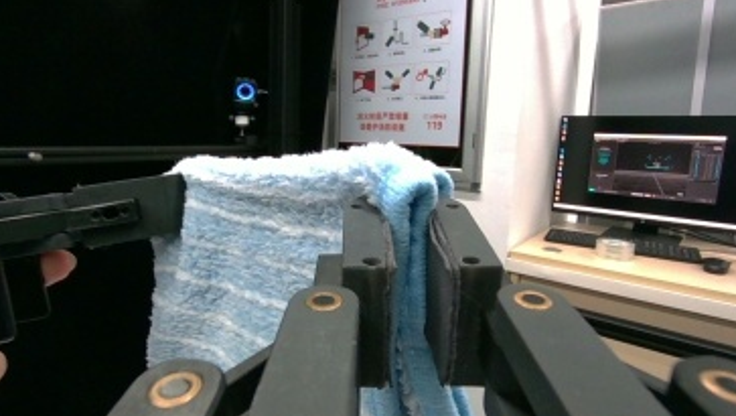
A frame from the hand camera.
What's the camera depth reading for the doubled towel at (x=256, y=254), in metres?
0.15
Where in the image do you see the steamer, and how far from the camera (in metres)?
steamer not visible
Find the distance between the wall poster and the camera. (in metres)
1.48
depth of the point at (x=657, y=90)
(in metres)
1.63
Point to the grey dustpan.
no grey dustpan visible
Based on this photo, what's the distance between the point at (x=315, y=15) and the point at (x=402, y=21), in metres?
0.29
